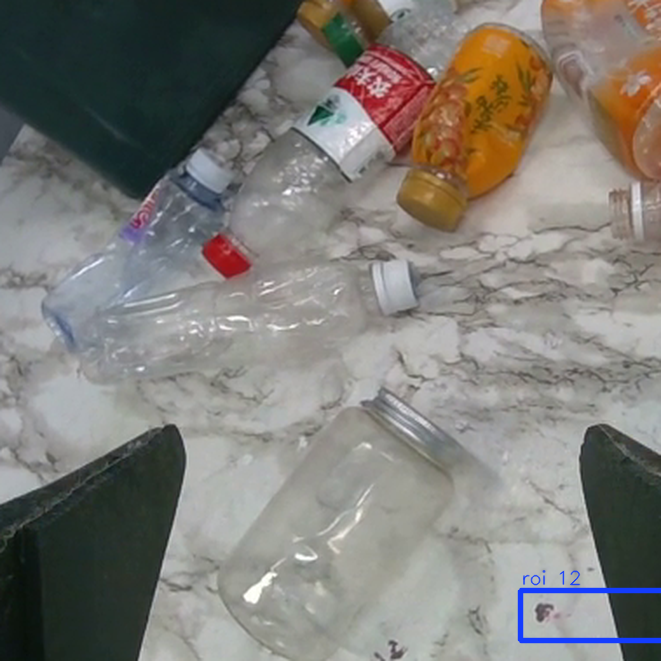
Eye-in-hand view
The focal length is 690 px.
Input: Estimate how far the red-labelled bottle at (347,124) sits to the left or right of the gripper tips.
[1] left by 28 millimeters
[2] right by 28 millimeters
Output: 1
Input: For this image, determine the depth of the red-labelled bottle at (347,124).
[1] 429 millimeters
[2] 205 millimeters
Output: 1
